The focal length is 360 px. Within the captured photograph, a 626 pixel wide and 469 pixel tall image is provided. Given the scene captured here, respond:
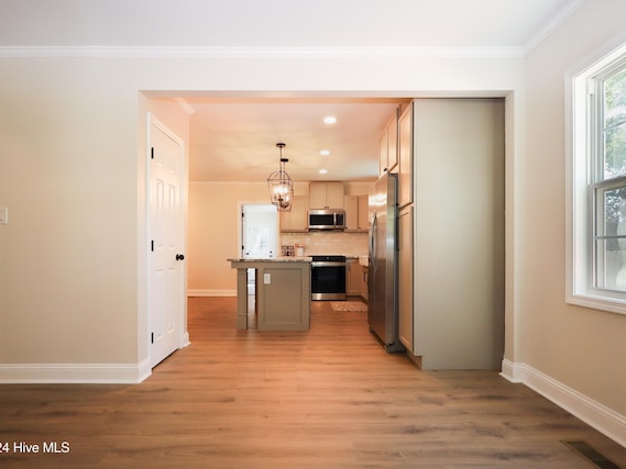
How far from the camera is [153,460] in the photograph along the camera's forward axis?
178 centimetres

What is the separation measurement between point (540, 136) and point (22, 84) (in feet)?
12.7

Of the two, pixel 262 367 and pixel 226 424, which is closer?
pixel 226 424

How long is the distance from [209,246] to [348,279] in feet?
10.2

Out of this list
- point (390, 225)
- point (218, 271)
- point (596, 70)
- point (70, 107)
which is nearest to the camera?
point (596, 70)

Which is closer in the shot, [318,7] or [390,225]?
[318,7]

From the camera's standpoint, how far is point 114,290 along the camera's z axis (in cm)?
281

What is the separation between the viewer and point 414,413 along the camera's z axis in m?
2.24

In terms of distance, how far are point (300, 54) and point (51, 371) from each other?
3.08 m

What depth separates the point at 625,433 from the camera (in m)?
1.84

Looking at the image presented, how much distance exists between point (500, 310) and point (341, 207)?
4.99 meters

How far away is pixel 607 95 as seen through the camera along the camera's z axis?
210 centimetres

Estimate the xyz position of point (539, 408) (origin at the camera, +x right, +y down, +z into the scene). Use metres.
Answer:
(1.46, 1.12, 2.29)

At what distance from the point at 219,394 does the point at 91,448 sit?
0.82 m

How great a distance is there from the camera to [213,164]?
6351mm

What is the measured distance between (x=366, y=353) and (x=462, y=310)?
3.43 feet

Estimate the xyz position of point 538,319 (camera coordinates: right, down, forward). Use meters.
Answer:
(1.63, 0.61, 2.58)

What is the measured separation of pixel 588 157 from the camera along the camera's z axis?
219 centimetres

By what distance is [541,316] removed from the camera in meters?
2.54

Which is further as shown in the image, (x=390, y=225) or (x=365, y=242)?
(x=365, y=242)

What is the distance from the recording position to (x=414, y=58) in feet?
9.17

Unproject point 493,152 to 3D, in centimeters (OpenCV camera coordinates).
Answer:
(150, -69, 298)

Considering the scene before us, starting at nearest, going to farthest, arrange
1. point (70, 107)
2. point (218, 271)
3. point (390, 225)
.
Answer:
point (70, 107) < point (390, 225) < point (218, 271)
